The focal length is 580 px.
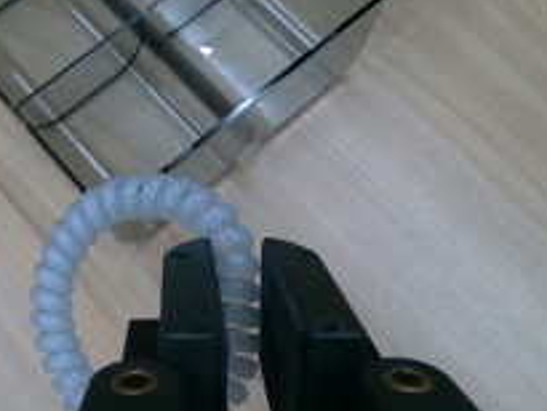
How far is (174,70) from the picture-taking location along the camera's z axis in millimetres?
238

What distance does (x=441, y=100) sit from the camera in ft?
0.818

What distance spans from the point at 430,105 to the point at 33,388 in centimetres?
18.9

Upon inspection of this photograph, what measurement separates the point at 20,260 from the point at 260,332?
138mm

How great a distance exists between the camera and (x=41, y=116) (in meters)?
0.212

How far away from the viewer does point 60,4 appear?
0.794 feet

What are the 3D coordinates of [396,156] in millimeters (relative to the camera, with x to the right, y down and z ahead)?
(47, -19, 239)

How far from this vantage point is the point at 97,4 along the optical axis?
0.802ft

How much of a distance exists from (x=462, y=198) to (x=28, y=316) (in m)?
0.171

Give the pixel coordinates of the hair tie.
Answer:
(68, 257)

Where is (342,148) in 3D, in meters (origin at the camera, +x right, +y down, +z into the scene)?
(0.026, -0.022, 0.237)

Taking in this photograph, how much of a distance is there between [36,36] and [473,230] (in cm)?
19.2

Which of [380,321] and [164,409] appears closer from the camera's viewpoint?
[164,409]

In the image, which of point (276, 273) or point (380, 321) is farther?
point (380, 321)

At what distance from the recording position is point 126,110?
23.1cm

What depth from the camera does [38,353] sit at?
0.644 feet

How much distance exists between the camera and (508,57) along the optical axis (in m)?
0.259
